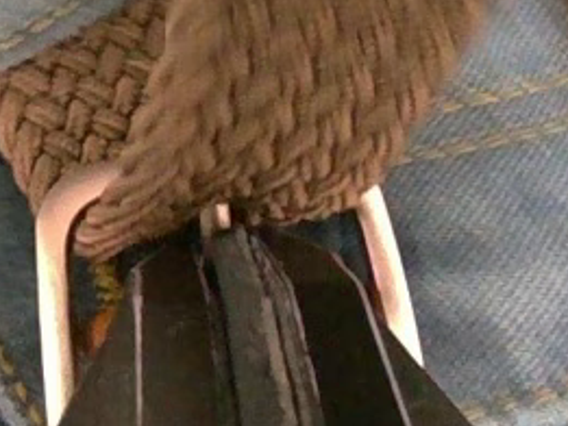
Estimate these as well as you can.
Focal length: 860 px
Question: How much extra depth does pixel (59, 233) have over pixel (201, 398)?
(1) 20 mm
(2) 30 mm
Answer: (2)

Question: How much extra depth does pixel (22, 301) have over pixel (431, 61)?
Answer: 21 mm

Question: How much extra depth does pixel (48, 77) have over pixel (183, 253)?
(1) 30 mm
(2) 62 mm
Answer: (1)

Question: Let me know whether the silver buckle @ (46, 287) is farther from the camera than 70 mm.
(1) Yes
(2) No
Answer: (1)

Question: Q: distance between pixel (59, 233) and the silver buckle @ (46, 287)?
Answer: 6 mm

